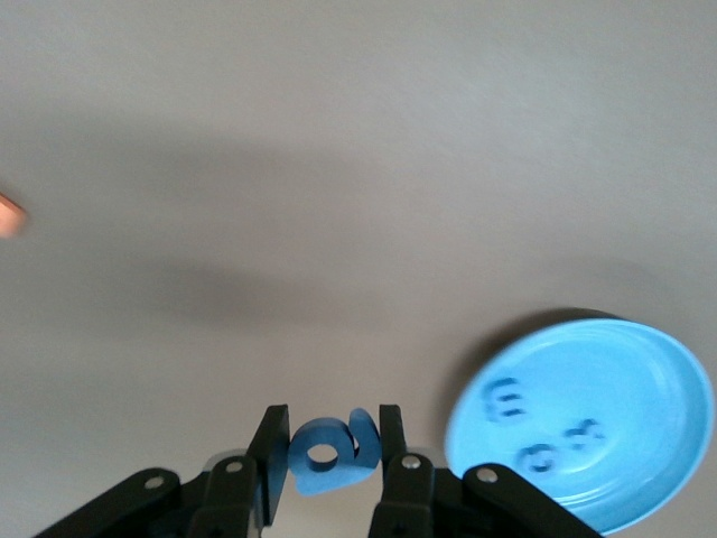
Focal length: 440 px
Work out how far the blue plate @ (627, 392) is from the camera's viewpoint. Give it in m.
Approx. 0.328 metres
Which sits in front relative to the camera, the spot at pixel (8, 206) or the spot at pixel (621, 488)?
The spot at pixel (8, 206)
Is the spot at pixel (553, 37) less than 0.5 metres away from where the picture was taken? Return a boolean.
True
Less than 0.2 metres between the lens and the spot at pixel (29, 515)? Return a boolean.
False
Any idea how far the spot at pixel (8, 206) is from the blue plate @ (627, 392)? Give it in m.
Approx. 0.452 metres
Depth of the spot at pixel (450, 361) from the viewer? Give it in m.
Approx. 0.319 metres
